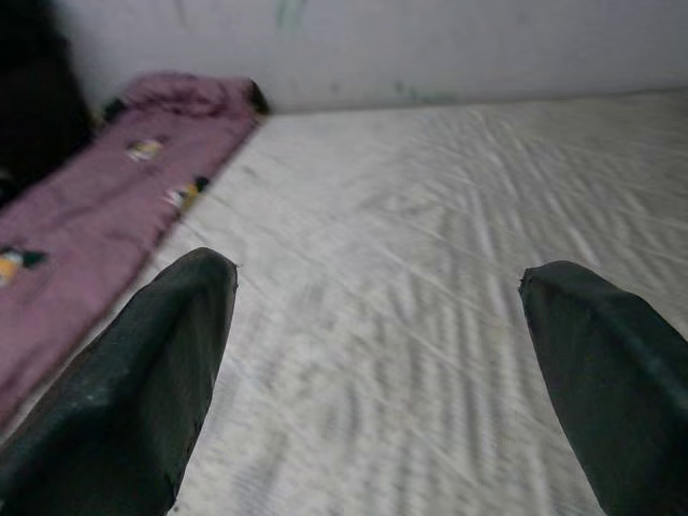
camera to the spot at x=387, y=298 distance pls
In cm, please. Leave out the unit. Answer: 63.2
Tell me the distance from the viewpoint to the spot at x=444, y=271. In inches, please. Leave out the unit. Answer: 26.3
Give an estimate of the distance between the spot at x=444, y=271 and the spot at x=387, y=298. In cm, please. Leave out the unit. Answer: 10.4
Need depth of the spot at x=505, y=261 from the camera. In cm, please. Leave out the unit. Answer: 67.2
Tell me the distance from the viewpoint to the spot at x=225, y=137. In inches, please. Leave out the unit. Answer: 44.0
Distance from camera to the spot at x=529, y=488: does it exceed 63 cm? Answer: no
